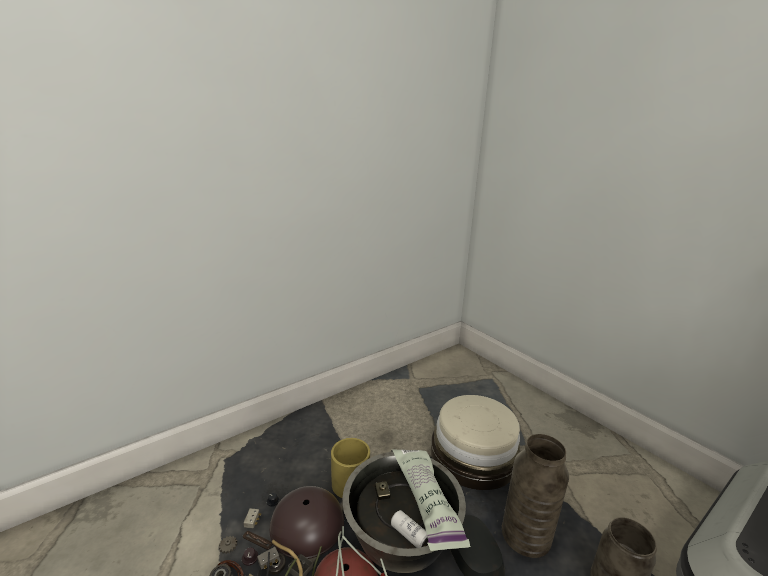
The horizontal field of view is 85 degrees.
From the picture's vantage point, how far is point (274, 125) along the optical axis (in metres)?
1.045

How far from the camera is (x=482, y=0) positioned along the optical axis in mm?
1310

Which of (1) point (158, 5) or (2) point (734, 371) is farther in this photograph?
(2) point (734, 371)

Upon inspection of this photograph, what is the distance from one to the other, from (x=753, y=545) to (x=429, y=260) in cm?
109.5

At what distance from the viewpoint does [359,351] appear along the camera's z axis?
147.9 centimetres

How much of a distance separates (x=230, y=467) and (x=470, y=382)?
33.50 inches

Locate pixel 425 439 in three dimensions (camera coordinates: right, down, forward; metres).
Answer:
(0.125, 0.458, 1.265)

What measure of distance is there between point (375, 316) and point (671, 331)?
878mm

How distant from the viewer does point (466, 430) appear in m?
1.123

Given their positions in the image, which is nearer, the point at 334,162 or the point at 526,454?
the point at 526,454

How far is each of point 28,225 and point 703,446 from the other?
1683mm

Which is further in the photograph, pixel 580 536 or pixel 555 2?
pixel 555 2

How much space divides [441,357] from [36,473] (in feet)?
4.186

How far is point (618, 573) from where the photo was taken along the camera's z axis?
2.677ft

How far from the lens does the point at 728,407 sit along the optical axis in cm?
107.2

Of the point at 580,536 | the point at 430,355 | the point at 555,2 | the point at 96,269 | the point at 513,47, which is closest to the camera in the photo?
the point at 96,269

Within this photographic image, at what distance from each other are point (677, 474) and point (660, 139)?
35.87 inches

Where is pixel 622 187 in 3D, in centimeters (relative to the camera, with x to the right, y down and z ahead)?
(66.2, -27.9, 116.3)

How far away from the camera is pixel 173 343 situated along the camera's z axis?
3.504 ft

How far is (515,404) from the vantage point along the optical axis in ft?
4.699

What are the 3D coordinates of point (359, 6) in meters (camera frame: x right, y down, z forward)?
(-0.063, -0.725, 1.079)

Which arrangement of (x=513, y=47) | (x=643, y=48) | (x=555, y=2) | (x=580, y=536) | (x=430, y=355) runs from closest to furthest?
(x=580, y=536)
(x=643, y=48)
(x=555, y=2)
(x=513, y=47)
(x=430, y=355)

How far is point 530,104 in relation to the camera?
52.27 inches
